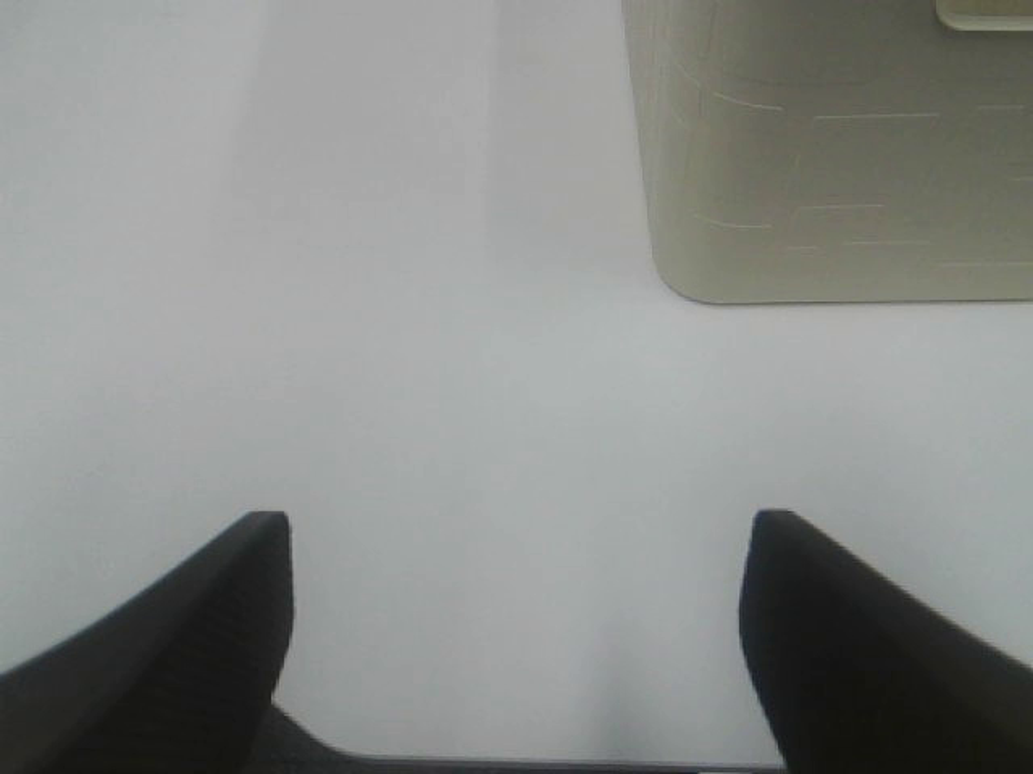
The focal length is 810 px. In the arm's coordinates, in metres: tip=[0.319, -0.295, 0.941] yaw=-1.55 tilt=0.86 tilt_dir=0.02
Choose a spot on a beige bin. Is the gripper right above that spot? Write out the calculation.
Beige bin: pixel (840, 155)
Going straight down, the gripper lands at: (503, 711)
Error right in the image ≈ 0.130 m
Error up in the image ≈ 0.191 m
Image right, in the arm's axes = (cos(yaw), sin(yaw)) = (cos(-1.55), sin(-1.55)) = (0.021, -1.000)
Image up, in the arm's axes = (-sin(yaw), cos(yaw)) = (1.000, 0.021)
Move = error right × image right + error up × image up = 0.130 × (0.021, -1.000) + 0.191 × (1.000, 0.021) = (0.194, -0.126) m
Target = tip + move = (0.319, -0.295) + (0.194, -0.126) = (0.513, -0.421) m
Distance to move = √(0.194² + (-0.126)²) = 0.231 m
Lined up (within 0.02 m)? 0.231 ≥ 0.02, so no
